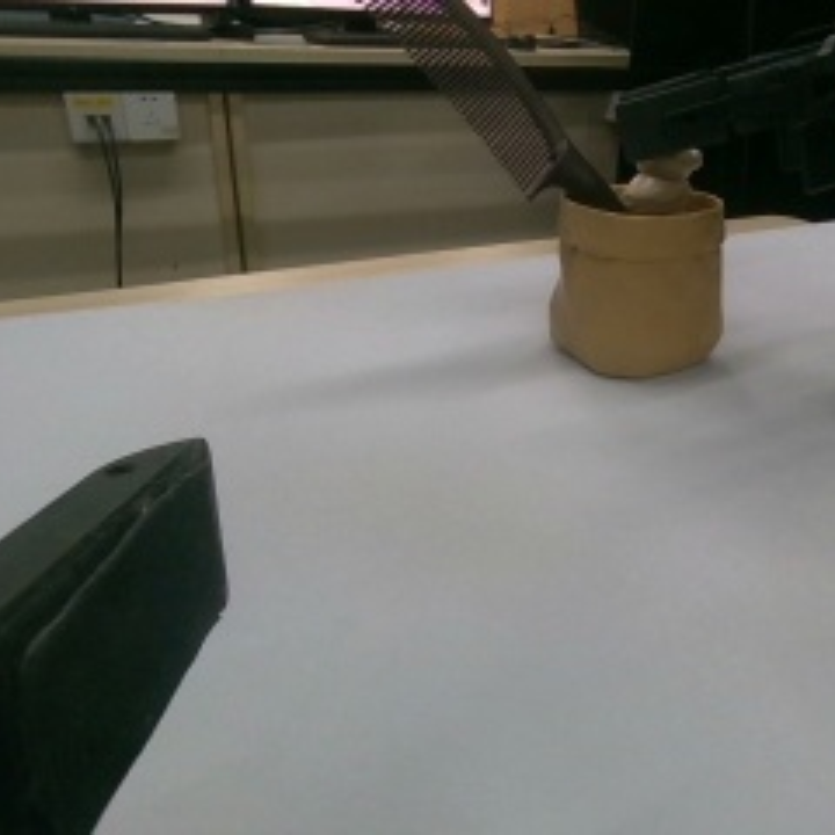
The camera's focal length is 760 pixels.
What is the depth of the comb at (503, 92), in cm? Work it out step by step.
Actual size: about 3.0 cm
Edges: (467, 123), (523, 76)
Apparent size = sqrt((523 - 467)^2 + (123 - 76)^2) = 73 px
Distance = focal length * actual size / apparent size = 760 * 3.0 / 73 = 31.2 cm
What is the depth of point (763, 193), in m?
1.283
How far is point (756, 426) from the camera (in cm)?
32.4
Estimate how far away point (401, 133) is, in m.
1.579
